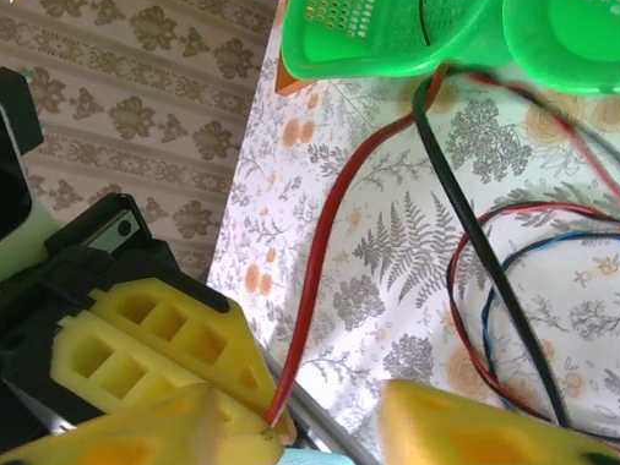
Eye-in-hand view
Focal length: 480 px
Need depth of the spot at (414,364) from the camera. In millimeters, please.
402
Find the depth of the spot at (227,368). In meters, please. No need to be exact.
0.13
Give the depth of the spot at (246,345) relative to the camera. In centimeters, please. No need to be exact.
13
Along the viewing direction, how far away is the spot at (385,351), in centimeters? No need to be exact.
43
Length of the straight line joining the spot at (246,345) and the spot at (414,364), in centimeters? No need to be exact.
30
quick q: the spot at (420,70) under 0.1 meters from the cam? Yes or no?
No.
